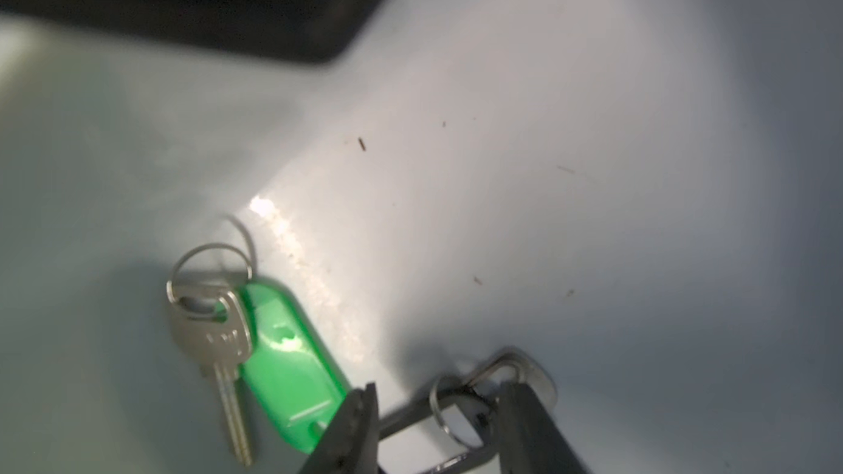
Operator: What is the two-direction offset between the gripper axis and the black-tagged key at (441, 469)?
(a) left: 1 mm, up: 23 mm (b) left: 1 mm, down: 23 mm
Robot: b
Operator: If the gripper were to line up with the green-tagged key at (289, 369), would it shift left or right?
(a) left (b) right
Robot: a
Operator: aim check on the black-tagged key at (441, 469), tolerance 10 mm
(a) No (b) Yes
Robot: a
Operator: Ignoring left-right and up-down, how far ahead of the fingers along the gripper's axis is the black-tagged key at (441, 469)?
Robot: 6 mm.
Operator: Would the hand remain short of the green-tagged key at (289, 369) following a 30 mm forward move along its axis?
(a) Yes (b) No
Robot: b
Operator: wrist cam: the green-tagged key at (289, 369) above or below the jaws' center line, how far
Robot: Up: 5 mm.
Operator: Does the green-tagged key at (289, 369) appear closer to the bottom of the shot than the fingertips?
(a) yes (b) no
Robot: b
